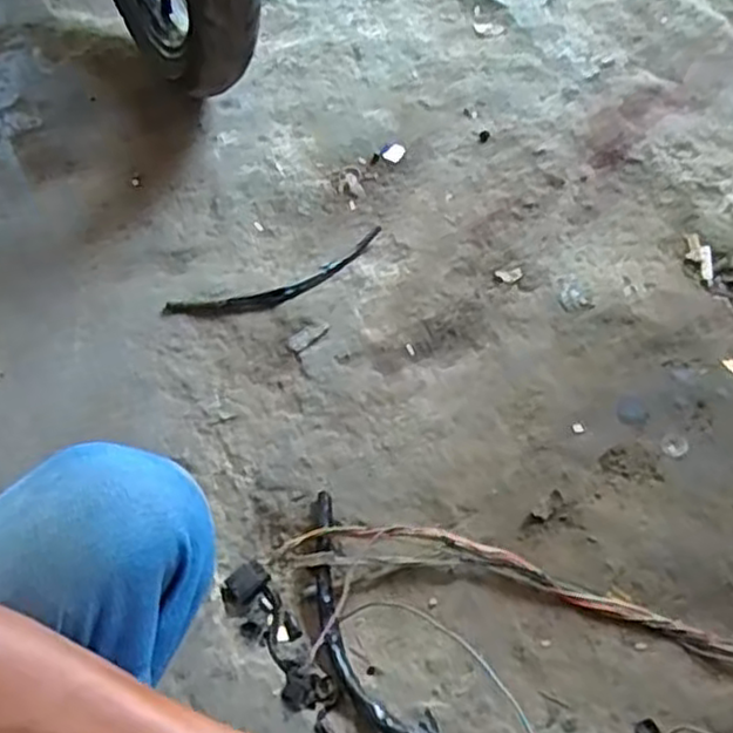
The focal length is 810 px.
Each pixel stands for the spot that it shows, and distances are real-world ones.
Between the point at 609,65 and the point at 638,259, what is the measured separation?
1.129 feet

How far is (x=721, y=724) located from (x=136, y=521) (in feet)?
1.846

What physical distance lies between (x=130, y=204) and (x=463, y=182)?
0.431 metres

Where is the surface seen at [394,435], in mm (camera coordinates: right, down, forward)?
(28, 72, 850)

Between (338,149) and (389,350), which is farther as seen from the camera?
(338,149)

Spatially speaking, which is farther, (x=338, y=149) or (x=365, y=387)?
(x=338, y=149)

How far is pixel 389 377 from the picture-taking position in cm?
89.5

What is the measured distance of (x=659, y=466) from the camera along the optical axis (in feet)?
2.803

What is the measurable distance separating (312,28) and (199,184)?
0.355m

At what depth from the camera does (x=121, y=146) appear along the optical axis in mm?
1072

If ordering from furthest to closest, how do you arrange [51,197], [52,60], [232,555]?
[52,60], [51,197], [232,555]

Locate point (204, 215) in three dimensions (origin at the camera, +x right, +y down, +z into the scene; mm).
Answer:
(-204, -190, 1003)

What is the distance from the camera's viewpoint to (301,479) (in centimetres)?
80.8

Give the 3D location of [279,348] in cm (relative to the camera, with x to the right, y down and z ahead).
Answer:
(-9.9, -2.0, 90.3)

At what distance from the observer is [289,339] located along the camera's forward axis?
0.909m

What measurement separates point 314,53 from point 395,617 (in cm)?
82.3

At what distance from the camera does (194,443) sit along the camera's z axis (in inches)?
32.26

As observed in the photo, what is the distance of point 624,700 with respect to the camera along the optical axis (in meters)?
0.720

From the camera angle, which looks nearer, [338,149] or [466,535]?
[466,535]

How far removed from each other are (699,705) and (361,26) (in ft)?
3.248

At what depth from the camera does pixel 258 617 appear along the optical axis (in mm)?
739

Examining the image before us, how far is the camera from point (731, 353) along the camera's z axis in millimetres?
931

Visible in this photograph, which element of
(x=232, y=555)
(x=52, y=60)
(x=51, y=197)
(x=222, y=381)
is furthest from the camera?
(x=52, y=60)
